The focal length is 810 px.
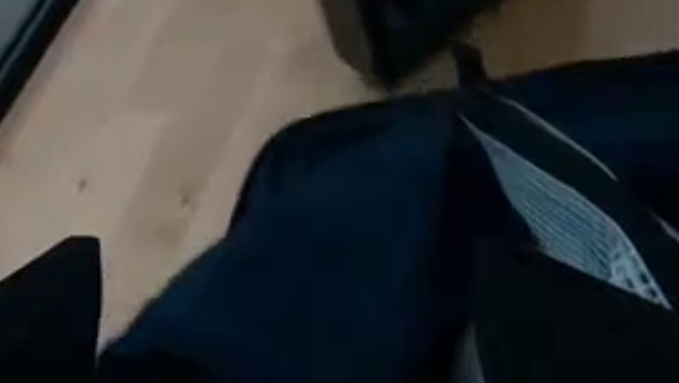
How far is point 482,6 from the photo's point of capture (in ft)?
1.52

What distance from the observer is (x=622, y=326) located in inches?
3.26

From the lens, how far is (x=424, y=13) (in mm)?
423

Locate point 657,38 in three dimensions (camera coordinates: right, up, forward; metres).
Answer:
(0.161, 0.080, 0.446)

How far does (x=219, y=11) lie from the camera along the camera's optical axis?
1.755 ft

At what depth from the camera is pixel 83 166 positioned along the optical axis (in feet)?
1.58

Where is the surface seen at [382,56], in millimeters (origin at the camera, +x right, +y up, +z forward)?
(20, 70, 422)

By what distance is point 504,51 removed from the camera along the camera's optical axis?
46.2 centimetres

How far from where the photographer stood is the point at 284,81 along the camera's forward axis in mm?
487

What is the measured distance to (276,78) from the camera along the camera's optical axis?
0.49 metres

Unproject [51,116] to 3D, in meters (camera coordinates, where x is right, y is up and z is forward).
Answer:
(-0.191, 0.050, 0.514)

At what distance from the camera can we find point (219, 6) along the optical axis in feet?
1.77
